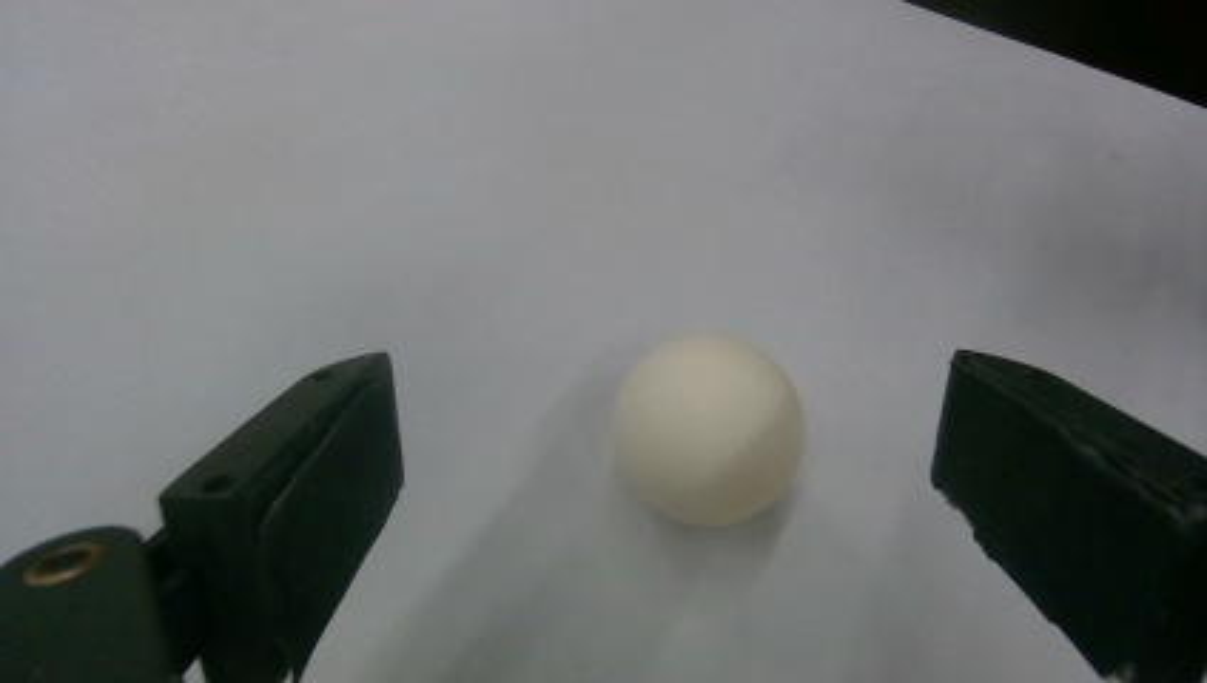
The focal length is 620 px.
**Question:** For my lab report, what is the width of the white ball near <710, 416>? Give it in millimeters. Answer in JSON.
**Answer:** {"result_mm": 38}

